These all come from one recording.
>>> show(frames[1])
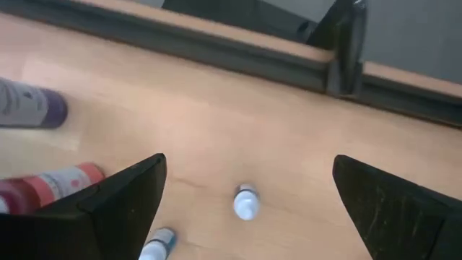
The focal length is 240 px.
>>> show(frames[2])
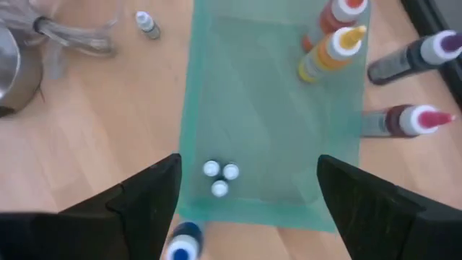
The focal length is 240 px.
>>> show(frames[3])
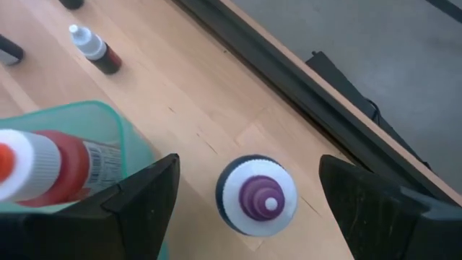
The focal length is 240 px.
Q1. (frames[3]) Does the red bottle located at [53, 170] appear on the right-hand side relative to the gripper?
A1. no

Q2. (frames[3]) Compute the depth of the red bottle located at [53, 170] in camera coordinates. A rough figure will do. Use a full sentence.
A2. The red bottle located at [53, 170] sits 9 cm from the camera.

